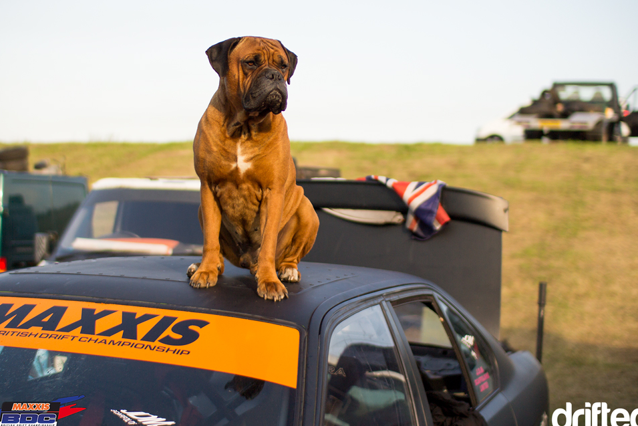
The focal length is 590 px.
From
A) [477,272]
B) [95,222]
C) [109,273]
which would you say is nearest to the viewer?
[109,273]

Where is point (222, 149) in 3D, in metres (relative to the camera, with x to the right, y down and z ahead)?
(-0.43, -0.28, 2.64)

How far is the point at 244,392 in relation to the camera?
180 centimetres

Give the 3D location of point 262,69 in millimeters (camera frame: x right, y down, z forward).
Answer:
(-247, -632, 2592)

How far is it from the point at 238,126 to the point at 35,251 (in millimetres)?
4133

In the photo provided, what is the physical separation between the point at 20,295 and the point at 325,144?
68.7 ft

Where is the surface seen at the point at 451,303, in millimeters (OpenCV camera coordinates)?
(694, 477, 3108)

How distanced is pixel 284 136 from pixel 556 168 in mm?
16754

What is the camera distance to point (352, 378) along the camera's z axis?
212 cm

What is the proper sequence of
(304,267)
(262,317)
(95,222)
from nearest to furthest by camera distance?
(262,317)
(304,267)
(95,222)

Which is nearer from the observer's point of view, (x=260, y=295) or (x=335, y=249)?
(x=260, y=295)

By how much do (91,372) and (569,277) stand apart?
11.7m

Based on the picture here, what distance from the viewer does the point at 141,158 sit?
2264cm

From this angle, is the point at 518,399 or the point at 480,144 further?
the point at 480,144

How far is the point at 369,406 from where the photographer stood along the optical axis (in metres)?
2.15

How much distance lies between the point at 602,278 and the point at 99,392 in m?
11.9

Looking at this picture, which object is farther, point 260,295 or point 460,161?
point 460,161

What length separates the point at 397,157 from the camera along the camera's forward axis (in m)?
20.5

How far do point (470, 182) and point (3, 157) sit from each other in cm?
1189

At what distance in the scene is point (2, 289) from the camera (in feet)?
7.30

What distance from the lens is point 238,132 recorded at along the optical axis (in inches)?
105

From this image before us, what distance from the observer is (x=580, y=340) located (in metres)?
9.35

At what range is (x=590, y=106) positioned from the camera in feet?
67.5
